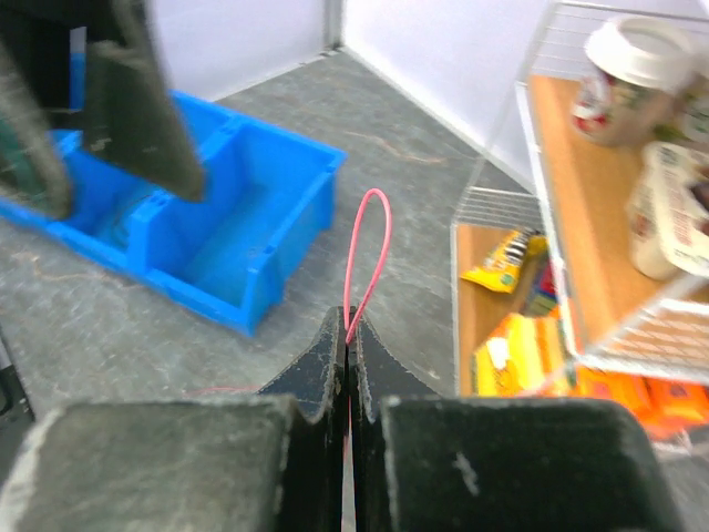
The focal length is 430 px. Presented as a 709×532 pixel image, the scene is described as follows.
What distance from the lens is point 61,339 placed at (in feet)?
1.646

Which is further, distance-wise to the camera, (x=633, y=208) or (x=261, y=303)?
(x=261, y=303)

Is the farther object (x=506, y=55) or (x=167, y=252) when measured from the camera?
(x=506, y=55)

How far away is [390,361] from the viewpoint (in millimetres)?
98

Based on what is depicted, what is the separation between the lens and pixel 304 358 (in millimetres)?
100

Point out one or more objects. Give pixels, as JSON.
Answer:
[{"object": "thin red cable", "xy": [371, 238]}]

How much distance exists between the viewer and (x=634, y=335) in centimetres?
25.7

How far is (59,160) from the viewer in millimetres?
121

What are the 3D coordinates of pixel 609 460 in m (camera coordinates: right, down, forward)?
(0.019, 0.014, 0.031)

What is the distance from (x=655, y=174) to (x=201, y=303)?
0.431 metres

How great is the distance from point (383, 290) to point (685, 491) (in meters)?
0.388

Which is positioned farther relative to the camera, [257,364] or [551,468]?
[257,364]

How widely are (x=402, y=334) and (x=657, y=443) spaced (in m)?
0.273

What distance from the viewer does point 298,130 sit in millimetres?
725

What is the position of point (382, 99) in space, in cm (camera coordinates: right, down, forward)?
(5.5, -30.4, 78.4)

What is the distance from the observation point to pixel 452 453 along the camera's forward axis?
0.102ft

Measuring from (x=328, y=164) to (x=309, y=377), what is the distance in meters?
0.487

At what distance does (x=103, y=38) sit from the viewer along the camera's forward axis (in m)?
0.170
